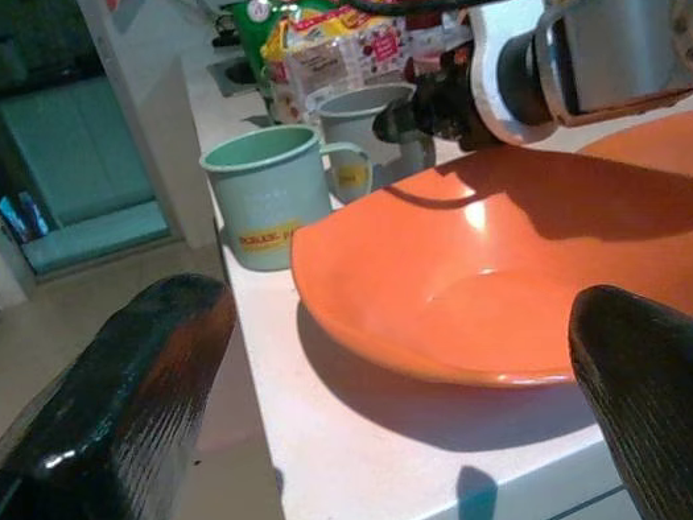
Is it pixel (665, 465) or pixel (548, 487) that's farther from the camera? Use a full sentence.
From the camera's viewpoint, the farther of pixel (665, 465) and pixel (548, 487) is pixel (548, 487).
What's the straight distance from pixel (536, 471) over to pixel (548, 487) (m)? Use a full sentence.
Going straight from pixel (536, 471) to pixel (548, 487) covers 0.013 m.
Now find how far pixel (535, 201) is from pixel (49, 396). Use m. Use a full sentence.
Pixel (49, 396) and pixel (535, 201) are 0.278 m apart.
Any idea how far pixel (317, 479) is from pixel (680, 326) (m)? Use a full sentence.
Measured point to point, pixel (317, 479) and pixel (680, 326) are 0.175 m apart.
If you measured from the camera, would pixel (49, 396) or pixel (535, 201) be closer? Use a full sentence.
Checking pixel (49, 396) against pixel (535, 201), the one with less depth is pixel (49, 396).
what depth is pixel (536, 471) at
Use m. Use a full sentence.
From the lens, pixel (536, 471) is about 0.200 m away.
